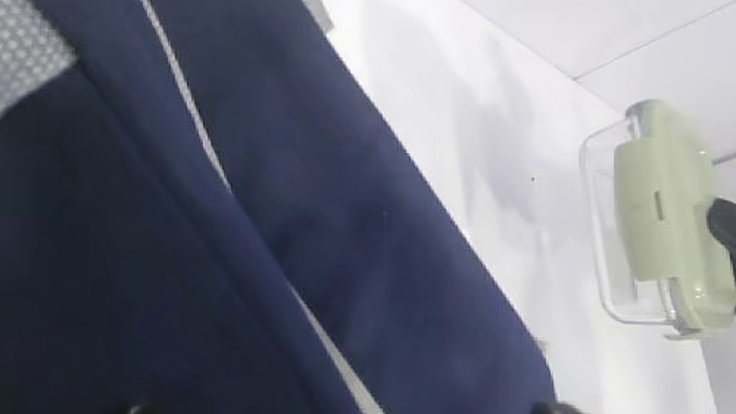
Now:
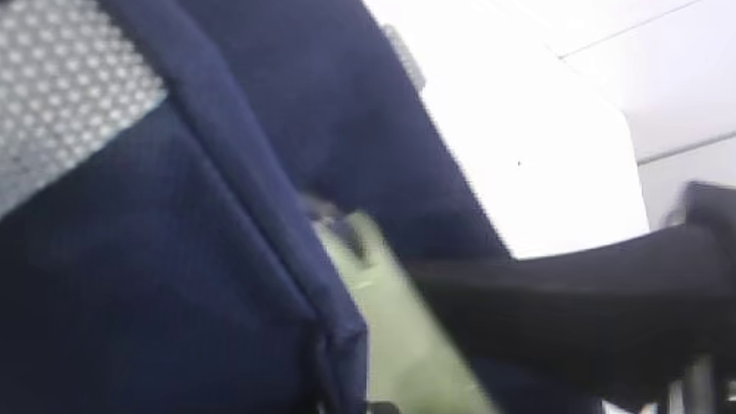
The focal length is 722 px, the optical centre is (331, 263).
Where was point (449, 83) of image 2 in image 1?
[453, 105]
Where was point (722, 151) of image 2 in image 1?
out of view
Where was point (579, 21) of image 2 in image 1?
[584, 46]
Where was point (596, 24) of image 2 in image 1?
[602, 47]
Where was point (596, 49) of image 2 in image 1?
[605, 71]
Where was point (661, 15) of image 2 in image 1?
[665, 36]
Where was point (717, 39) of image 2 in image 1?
[724, 55]
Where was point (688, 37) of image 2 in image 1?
[694, 56]
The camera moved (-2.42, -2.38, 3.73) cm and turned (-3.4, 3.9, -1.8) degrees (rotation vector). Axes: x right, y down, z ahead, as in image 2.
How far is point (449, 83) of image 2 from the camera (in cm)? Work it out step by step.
Same point in image 1: (453, 105)
Lens distortion: small
Corrected for the turn = (453, 105) rotated by (3.4, -3.9, 1.8) degrees = (410, 64)
Shift in x = 410 - 449 = -39 px
Pixels from centre = 410 - 331 = 79 px
Depth = (focal length * move right - pixels from centre * move ahead) / shift = (722 * (-2.42) - 79 * 3.73) / (-39) = (-1747.24 - 294.67) / (-39) = -2041.91 / (-39) = 52.4 cm
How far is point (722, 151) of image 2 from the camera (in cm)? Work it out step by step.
Same point in image 1: out of view, so can't triangulate
Estimated depth ~ 91.6 cm
